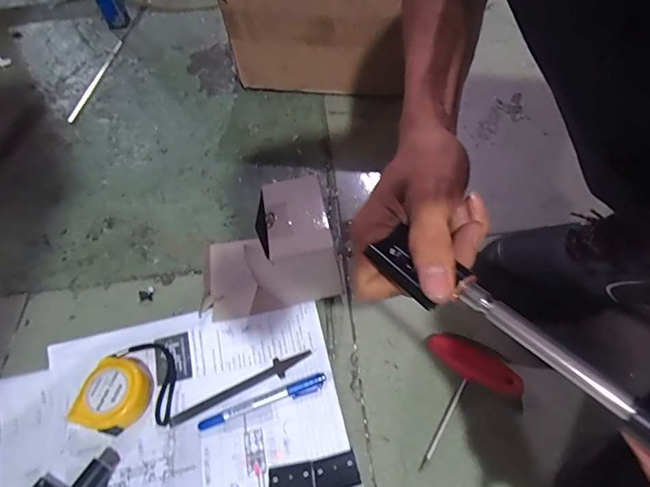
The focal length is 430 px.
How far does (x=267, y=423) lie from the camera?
41.3cm

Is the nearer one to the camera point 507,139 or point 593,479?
point 593,479

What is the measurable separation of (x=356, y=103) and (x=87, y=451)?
0.562 metres

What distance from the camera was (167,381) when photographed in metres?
0.451

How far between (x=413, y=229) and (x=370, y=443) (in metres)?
0.252

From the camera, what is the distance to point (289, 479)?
0.381 meters

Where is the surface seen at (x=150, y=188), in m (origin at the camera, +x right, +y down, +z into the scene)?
(-0.254, -0.080, 0.623)

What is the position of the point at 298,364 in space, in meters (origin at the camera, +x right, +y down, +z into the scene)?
(-0.028, 0.127, 0.448)

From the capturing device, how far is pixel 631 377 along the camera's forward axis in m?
0.412

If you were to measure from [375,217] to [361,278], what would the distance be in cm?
3.8

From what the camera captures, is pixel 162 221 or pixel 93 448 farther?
pixel 162 221

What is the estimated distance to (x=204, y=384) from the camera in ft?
1.456

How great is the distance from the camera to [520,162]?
0.588m

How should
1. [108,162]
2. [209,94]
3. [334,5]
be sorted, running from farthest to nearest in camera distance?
1. [209,94]
2. [108,162]
3. [334,5]

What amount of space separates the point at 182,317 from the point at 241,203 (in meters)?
0.184

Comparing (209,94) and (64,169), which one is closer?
(64,169)

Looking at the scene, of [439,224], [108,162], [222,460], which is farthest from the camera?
[108,162]

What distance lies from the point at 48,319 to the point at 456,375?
0.460 metres

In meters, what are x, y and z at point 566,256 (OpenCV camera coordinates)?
(0.237, 0.012, 0.421)

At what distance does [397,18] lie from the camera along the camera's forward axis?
0.576m

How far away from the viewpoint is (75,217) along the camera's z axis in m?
0.590

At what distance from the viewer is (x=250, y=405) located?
1.379 feet

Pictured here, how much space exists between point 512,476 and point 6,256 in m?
0.639
